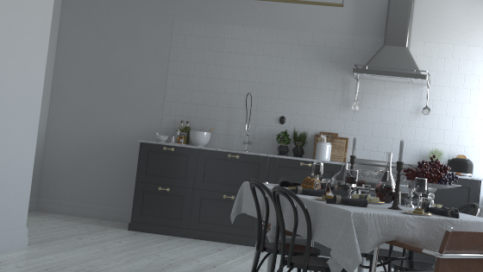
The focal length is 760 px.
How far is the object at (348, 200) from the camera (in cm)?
466.2
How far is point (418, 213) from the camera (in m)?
4.527
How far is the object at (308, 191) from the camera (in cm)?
520.4
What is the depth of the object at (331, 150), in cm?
897.5
